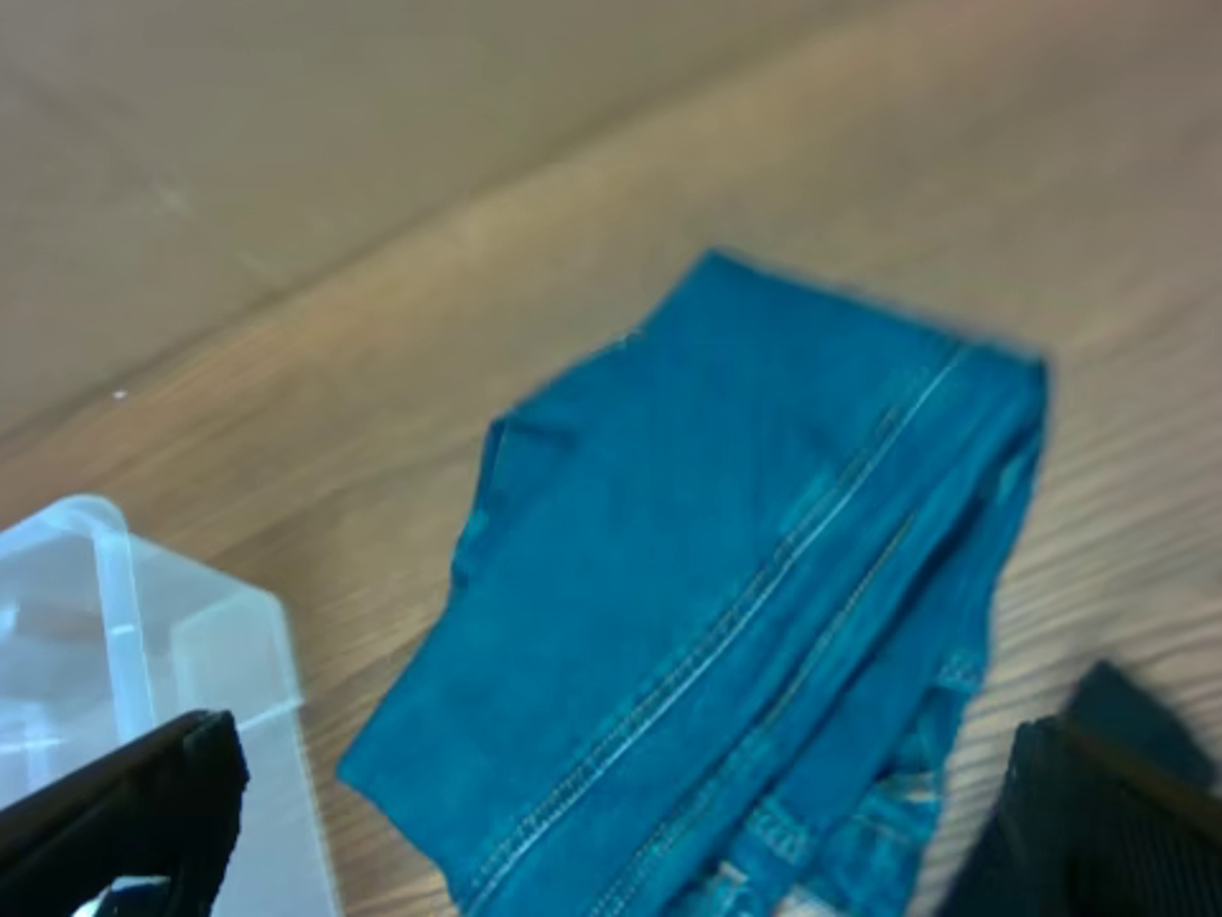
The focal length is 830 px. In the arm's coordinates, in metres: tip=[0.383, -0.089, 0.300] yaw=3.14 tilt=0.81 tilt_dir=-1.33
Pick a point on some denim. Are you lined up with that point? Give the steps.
Denim: pixel (650, 747)
Where the gripper would land, going straight down: (786, 755)
Error right in the image ~ -0.054 m
Error up in the image ~ 0.003 m
Image right, in the arm's axes = (cos(yaw), sin(yaw)) = (cos(3.14), sin(3.14)) = (-1.000, 0.002)
Image up, in the arm's axes = (-sin(yaw), cos(yaw)) = (-0.002, -1.000)
Move = error right * image right + error up * image up = -0.054 * (-1.000, 0.002) + 0.003 * (-0.002, -1.000) = (0.054, -0.003) m
Target = tip + move = (0.383, -0.089) + (0.054, -0.003) = (0.437, -0.092) m
Distance to move = sqrt(0.054**2 + (-0.003)**2) = 0.054 m
Lined up (within 0.02 m)? 0.054 >= 0.02, so no
